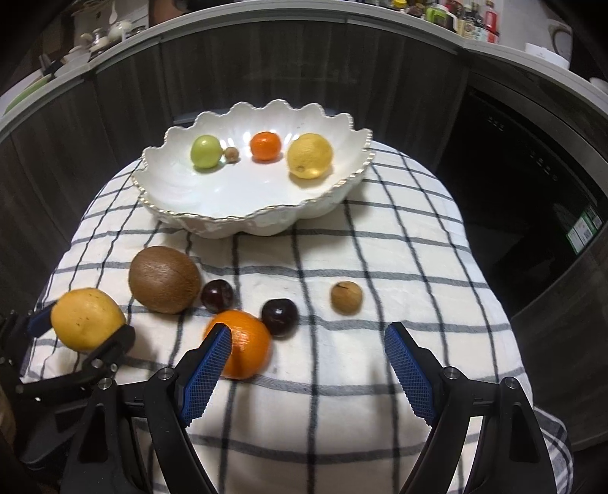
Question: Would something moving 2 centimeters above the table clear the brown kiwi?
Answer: No.

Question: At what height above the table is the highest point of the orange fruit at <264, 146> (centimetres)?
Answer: 4.6 centimeters.

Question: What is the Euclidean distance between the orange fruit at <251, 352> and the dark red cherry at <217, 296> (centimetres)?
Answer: 5.5 centimeters.

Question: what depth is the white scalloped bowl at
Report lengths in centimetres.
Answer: 26.2 centimeters.

